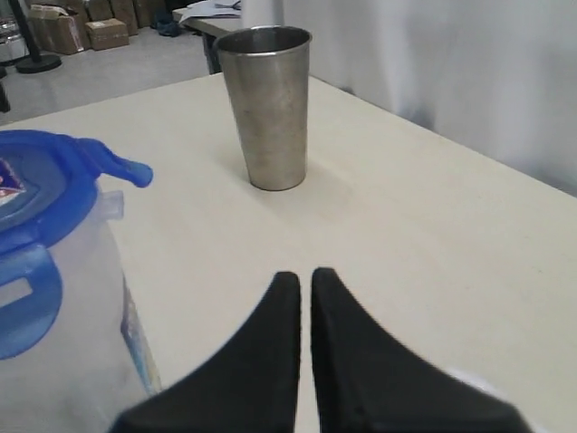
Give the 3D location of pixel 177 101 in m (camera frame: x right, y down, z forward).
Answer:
(-0.171, -0.179, 0.686)

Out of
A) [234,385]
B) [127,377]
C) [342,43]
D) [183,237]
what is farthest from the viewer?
[342,43]

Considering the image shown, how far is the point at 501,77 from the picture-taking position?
459 mm

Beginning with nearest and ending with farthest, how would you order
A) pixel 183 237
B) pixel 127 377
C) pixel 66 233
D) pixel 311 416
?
pixel 66 233 → pixel 127 377 → pixel 311 416 → pixel 183 237

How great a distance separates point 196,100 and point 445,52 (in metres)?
0.368

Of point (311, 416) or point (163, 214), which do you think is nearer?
point (311, 416)

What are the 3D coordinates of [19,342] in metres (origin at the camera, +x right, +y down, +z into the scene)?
(-0.073, 0.034, 0.124)

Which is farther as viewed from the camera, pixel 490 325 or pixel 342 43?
pixel 342 43

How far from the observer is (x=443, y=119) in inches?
21.57

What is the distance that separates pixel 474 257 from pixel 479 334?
8.1cm

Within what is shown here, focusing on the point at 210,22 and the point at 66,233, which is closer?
the point at 66,233

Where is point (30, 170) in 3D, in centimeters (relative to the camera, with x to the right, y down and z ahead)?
(-9.1, -1.6, 15.9)

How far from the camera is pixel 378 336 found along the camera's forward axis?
8.1cm

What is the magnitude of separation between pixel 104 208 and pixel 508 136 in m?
0.449

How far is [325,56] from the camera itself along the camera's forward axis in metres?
0.702

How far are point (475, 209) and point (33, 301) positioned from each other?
1.285ft

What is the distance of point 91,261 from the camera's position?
0.155 metres

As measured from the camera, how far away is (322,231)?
0.412 m

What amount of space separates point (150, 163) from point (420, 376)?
1.662 feet

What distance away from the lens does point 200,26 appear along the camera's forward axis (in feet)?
3.733

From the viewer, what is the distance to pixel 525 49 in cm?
42.5

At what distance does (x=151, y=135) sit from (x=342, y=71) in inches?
11.88

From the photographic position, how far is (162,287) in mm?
366
